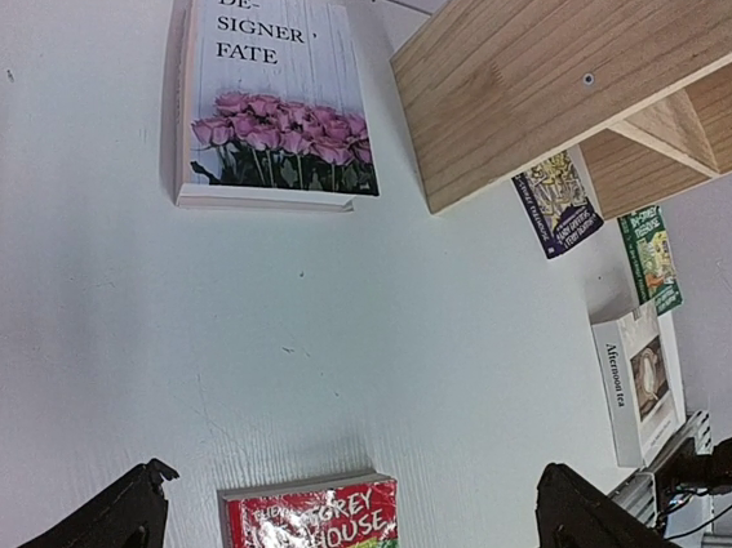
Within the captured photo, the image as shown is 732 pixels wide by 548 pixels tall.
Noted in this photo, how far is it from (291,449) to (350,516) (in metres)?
0.069

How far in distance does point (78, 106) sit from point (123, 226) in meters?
0.113

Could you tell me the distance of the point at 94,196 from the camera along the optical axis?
10.91 inches

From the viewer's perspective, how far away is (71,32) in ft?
0.941

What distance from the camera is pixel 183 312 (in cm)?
29.4

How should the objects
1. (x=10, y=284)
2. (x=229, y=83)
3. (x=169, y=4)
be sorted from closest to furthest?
(x=10, y=284) → (x=229, y=83) → (x=169, y=4)

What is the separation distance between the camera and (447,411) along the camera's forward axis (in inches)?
15.38

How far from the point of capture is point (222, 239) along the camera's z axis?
12.71 inches

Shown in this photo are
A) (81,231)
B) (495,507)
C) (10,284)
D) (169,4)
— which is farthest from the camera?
(495,507)

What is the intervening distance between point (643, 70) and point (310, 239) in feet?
0.944

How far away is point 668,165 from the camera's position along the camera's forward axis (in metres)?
0.533

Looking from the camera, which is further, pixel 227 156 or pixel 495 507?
pixel 495 507

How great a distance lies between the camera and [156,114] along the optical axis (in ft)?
1.037

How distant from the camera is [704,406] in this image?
2.327 ft

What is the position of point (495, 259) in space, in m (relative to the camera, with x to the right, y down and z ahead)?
(0.143, -0.016, 0.475)

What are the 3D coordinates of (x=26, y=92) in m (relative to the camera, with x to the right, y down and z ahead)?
(-0.271, -0.146, 0.258)

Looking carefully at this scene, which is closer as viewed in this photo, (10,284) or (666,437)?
(10,284)

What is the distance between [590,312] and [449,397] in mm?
290

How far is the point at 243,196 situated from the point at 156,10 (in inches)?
8.83

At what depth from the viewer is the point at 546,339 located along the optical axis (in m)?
0.491

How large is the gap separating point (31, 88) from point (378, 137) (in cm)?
33.0

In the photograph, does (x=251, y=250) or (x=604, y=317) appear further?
(x=604, y=317)

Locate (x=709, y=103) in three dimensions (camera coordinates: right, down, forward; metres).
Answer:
(0.492, -0.240, 0.463)
